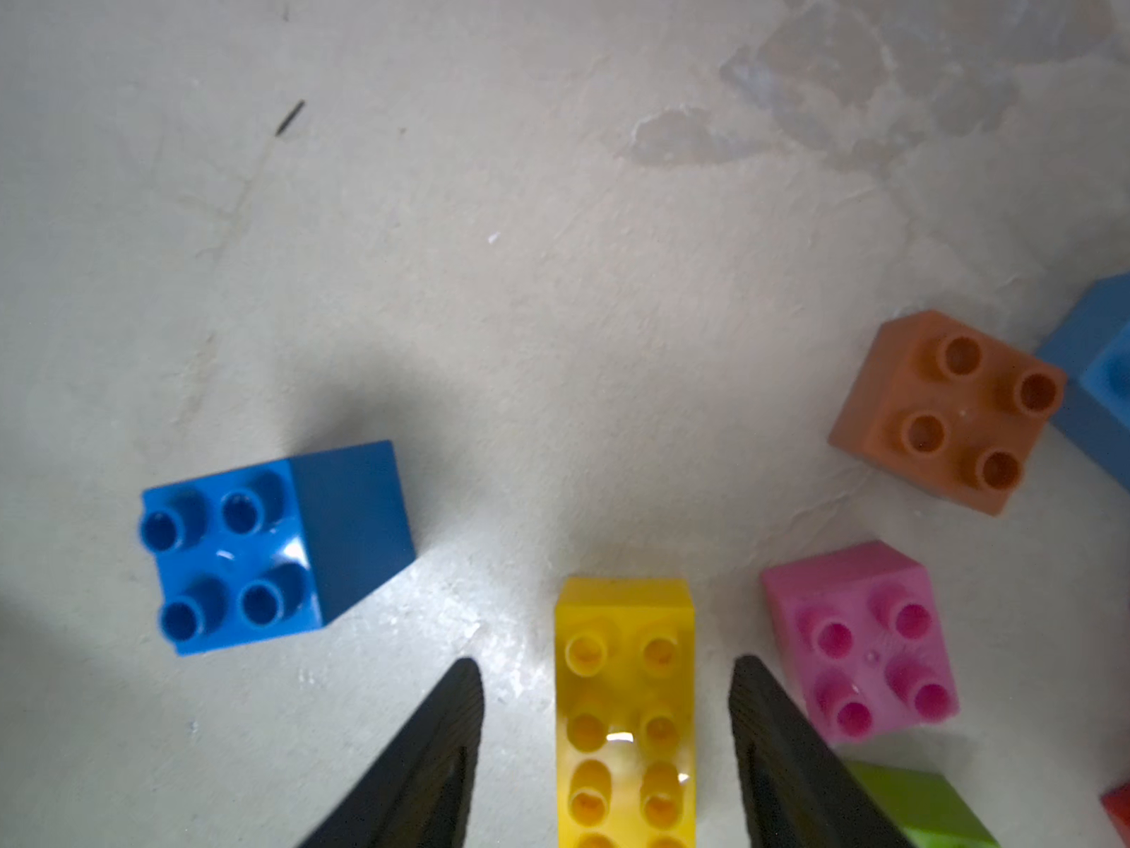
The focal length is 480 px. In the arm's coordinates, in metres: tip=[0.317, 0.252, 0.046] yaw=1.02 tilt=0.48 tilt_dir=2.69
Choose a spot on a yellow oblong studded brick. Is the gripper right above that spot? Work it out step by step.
Yellow oblong studded brick: pixel (625, 622)
Going straight down, the gripper lands at: (611, 662)
Error right in the image ≈ 0.003 m
Error up in the image ≈ 0.008 m
Image right, in the arm's axes = (cos(yaw), sin(yaw)) = (cos(1.02), sin(1.02)) = (0.523, 0.852)
Image up, in the arm's axes = (-sin(yaw), cos(yaw)) = (-0.852, 0.523)
Move = error right × image right + error up × image up = 0.003 × (0.523, 0.852) + 0.008 × (-0.852, 0.523) = (-0.005, 0.007) m
Goal = tip + move = (0.317, 0.252) + (-0.005, 0.007) = (0.312, 0.259) m
Distance to move = √((-0.005)² + 0.007²) = 0.009 m
Lined up (within 0.02 m)? 0.009 < 0.02, so yes
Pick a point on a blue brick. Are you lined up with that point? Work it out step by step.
Blue brick: pixel (272, 543)
Going straight down, the gripper lands at: (611, 662)
Error right in the image ≈ -0.066 m
Error up in the image ≈ 0.027 m
Image right, in the arm's axes = (cos(yaw), sin(yaw)) = (cos(1.02), sin(1.02)) = (0.523, 0.852)
Image up, in the arm's axes = (-sin(yaw), cos(yaw)) = (-0.852, 0.523)
Move = error right × image right + error up × image up = -0.066 × (0.523, 0.852) + 0.027 × (-0.852, 0.523) = (-0.058, -0.042) m
Goal = tip + move = (0.317, 0.252) + (-0.058, -0.042) = (0.259, 0.210) m
Distance to move = √((-0.058)² + (-0.042)²) = 0.072 m
Lined up (within 0.02 m)? 0.072 ≥ 0.02, so no
